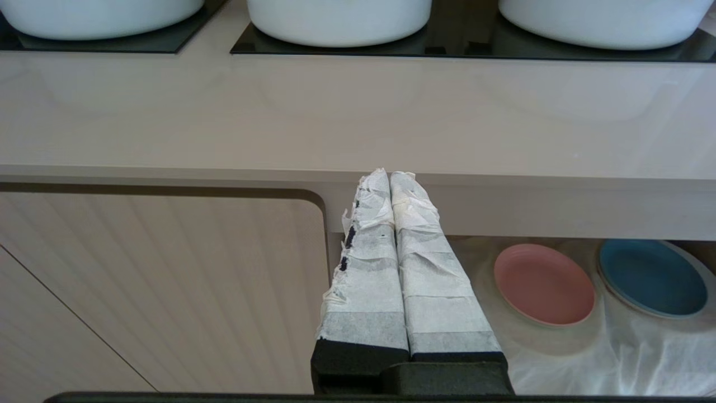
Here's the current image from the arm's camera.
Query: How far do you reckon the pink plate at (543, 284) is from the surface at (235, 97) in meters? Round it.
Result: 0.68
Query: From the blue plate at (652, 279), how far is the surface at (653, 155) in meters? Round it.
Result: 0.51
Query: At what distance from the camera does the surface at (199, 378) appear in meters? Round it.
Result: 0.73
